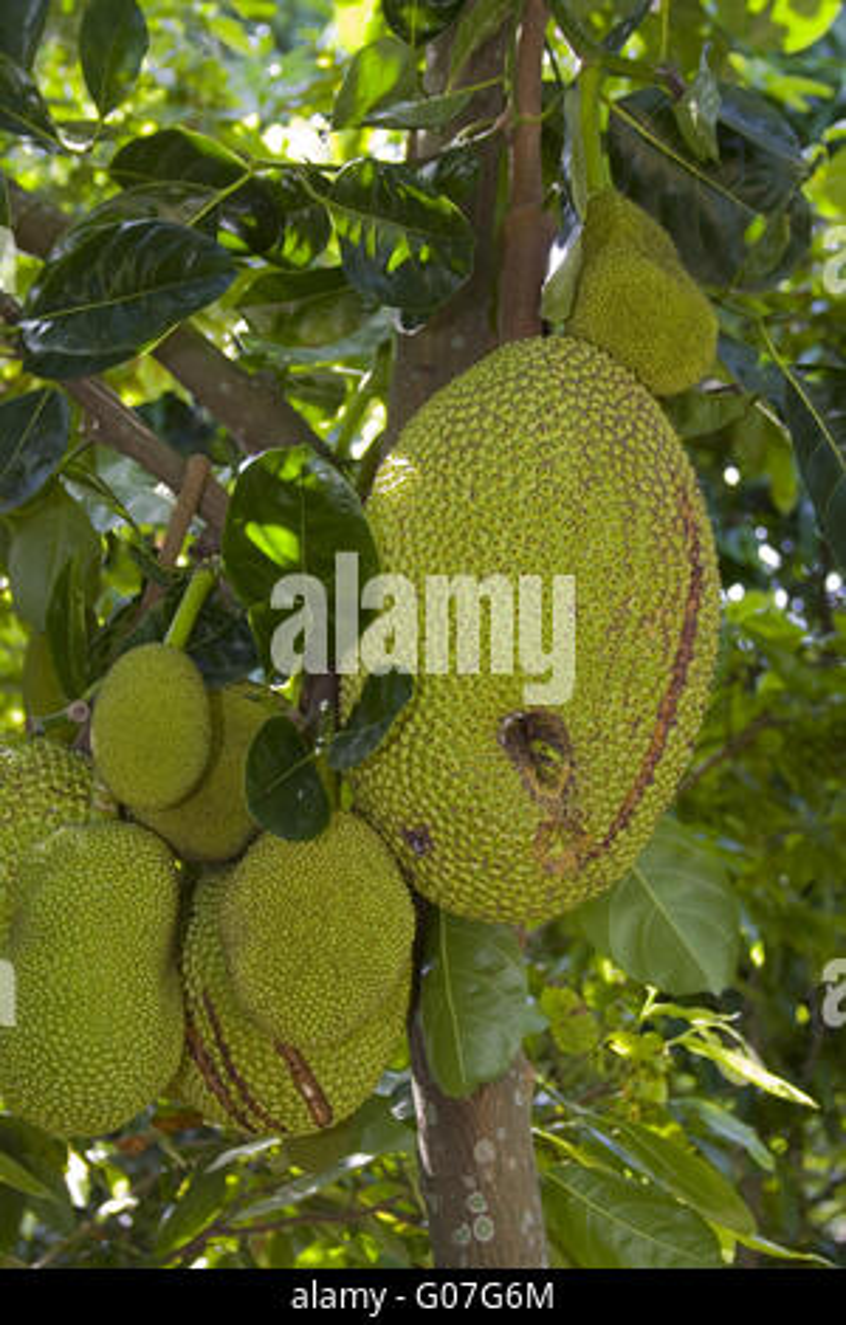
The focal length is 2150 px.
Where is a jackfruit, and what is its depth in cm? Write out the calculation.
Position in the image: (635, 632)
Endpoints: (517, 920), (568, 339)
Apparent size = sqrt((568 - 517)^2 + (920 - 339)^2) = 583 px
Physical size: about 39.3 cm
Distance = focal length * physical size / apparent size = 2150 * 39.3 / 583 = 144.9 cm
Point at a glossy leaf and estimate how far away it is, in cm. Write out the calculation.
Position in the image: (297, 534)
Endpoints: (263, 455), (345, 638)
Apparent size = sqrt((345 - 263)^2 + (638 - 455)^2) = 201 px
Physical size: about 13.6 cm
Distance = focal length * physical size / apparent size = 2150 * 13.6 / 201 = 145.5 cm
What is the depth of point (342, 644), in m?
1.463
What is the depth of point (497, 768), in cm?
144.6
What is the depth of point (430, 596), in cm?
142.9
